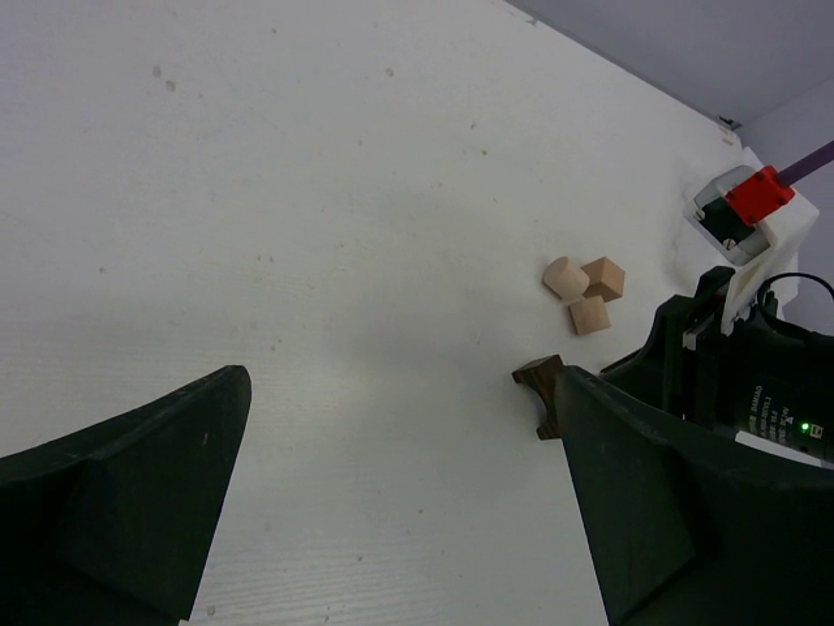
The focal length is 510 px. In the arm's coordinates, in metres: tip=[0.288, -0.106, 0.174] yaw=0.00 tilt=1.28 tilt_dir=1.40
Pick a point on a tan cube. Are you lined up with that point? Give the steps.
Tan cube: at (606, 274)
Where the gripper would land, going straight down: (250, 461)
Error right in the image ≈ 0.288 m
Error up in the image ≈ 0.180 m
Image right, in the arm's axes = (cos(yaw), sin(yaw)) = (cos(0.00), sin(0.00)) = (1.000, 0.000)
Image up, in the arm's axes = (-sin(yaw), cos(yaw)) = (0.000, 1.000)
Move = error right × image right + error up × image up = 0.288 × (1.000, 0.000) + 0.180 × (0.000, 1.000) = (0.288, 0.180) m
New position = tip + move = (0.288, -0.106) + (0.288, 0.180) = (0.576, 0.074) m
Length of the move = √(0.288² + 0.180²) = 0.340 m
Lined up (within 0.02 m)? 0.340 ≥ 0.02, so no
